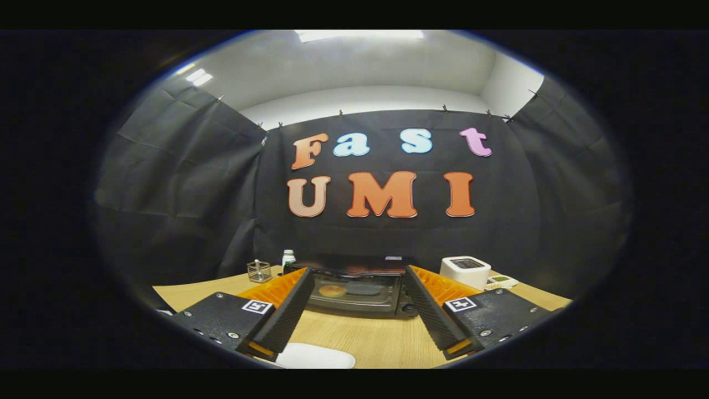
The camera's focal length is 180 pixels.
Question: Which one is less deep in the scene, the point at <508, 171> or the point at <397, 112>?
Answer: The point at <508, 171>.

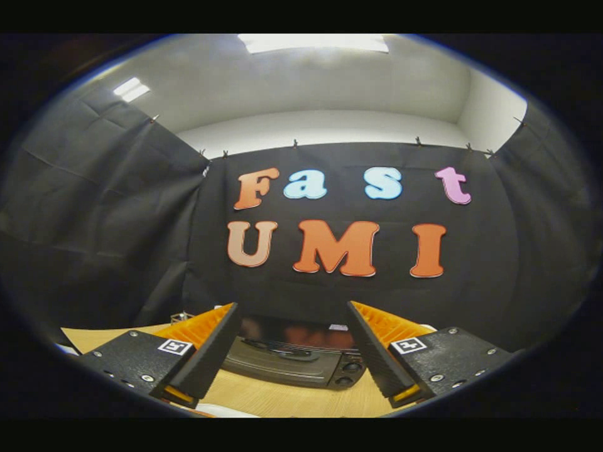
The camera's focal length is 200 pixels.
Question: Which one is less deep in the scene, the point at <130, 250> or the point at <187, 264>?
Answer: The point at <130, 250>.

